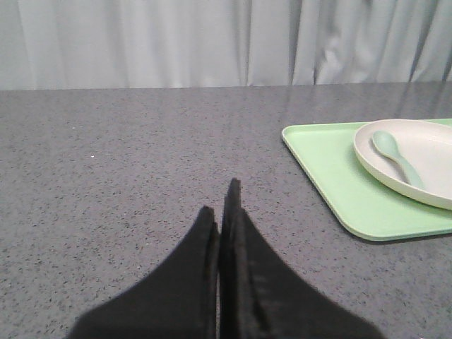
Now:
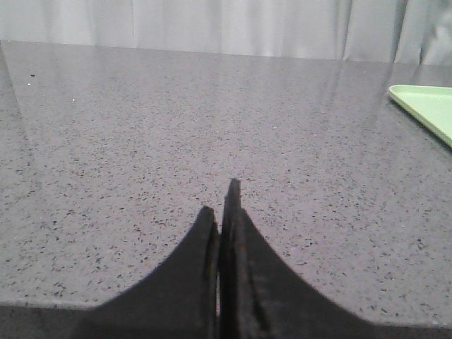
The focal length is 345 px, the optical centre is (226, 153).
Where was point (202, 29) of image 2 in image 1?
[106, 65]
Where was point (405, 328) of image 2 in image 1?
out of view
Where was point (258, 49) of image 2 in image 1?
[166, 81]
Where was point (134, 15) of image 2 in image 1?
[29, 55]
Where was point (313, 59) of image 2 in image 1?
[220, 87]
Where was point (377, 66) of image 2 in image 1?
[277, 92]
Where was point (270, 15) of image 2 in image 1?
[173, 48]
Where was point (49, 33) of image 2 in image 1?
out of view
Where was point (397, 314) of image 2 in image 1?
out of view
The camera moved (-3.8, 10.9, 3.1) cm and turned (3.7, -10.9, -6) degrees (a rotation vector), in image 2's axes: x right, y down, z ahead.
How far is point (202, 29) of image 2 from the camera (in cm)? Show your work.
Same point in image 1: (106, 65)
Lens distortion: small
Corrected for the turn = (106, 65) rotated by (-3.7, 10.9, 6) degrees = (185, 84)
Parallax in y = 84 − 29 = 55 px
Pixels from centre = 84 − 153 = -69 px
Depth = (focal length × move down − pixels from centre × move ahead) / parallax = (345 × 10.9 − (-69) × 3.1) / 55 = (3760.5 − (-213.9)) / 55 = 3974.4 / 55 = 72.3 cm
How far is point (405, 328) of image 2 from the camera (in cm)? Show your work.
Same point in image 1: out of view, so can't triangulate
Depth ≈ 17.1 cm
